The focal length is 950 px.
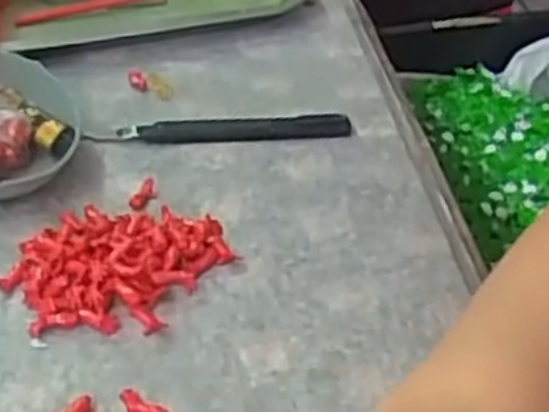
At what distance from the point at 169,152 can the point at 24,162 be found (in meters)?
0.083

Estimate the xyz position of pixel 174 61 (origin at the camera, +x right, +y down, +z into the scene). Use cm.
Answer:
(-6.7, -9.6, 62.3)

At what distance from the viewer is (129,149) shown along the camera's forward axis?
1.817ft

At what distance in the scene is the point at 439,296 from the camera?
0.465 meters

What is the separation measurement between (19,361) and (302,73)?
277 mm

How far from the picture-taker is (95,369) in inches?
16.90

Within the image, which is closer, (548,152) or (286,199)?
(286,199)

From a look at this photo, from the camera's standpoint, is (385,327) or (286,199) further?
(286,199)

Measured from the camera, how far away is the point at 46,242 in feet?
1.559

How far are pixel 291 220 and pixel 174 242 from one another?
69mm

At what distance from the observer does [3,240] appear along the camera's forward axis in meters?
0.494

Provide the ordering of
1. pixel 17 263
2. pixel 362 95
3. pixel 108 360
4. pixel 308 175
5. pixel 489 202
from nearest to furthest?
pixel 108 360, pixel 17 263, pixel 308 175, pixel 362 95, pixel 489 202

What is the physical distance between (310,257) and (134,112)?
167 mm

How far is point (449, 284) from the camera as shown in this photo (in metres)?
0.473

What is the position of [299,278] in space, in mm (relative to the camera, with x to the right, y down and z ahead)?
(12, 36, 473)

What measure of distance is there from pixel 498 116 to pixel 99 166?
1.813 feet

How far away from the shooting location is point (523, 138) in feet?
3.150

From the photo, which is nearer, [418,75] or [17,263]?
[17,263]

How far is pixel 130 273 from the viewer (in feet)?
1.490

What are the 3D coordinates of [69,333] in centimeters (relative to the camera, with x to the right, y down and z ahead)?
(-9.7, 6.0, 44.3)

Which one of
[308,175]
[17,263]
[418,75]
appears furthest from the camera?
[418,75]

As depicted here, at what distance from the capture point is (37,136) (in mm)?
526

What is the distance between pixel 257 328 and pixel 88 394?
8.4 cm
